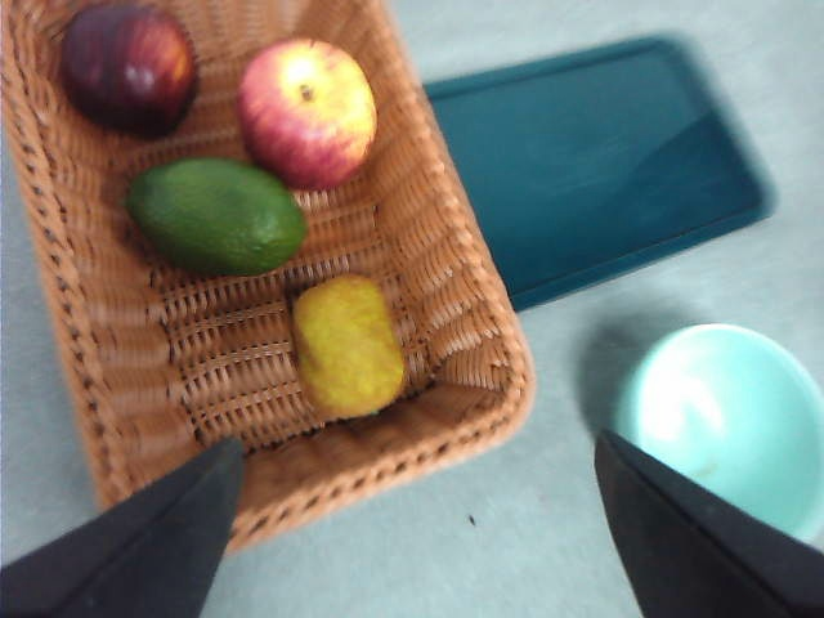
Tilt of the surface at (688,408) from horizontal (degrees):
4
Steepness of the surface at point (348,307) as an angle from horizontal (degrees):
15
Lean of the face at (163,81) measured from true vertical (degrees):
41
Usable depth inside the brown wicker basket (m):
0.053
